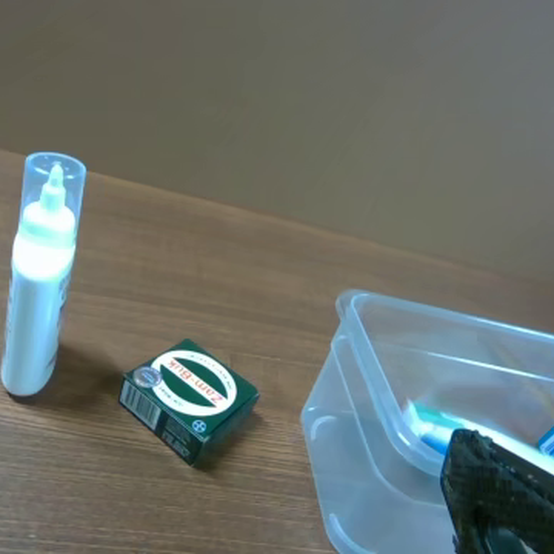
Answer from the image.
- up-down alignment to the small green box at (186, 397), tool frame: 12.2 cm down
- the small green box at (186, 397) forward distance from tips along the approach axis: 16.5 cm
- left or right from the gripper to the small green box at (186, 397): Left
